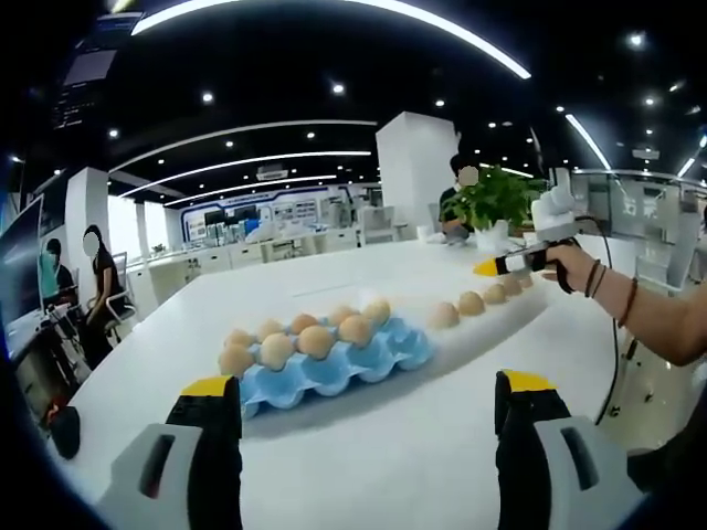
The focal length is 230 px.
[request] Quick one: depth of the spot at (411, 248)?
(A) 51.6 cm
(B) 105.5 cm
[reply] (B) 105.5 cm
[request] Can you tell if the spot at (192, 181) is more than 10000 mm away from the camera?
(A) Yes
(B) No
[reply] (B) No
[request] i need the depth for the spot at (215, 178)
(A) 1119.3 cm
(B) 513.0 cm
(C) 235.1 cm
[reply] (B) 513.0 cm
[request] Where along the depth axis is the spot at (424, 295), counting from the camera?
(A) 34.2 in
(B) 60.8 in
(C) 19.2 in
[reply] (C) 19.2 in
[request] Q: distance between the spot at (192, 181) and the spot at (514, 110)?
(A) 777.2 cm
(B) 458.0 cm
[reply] (A) 777.2 cm
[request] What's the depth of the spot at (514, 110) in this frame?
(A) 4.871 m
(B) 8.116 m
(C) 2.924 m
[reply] (C) 2.924 m
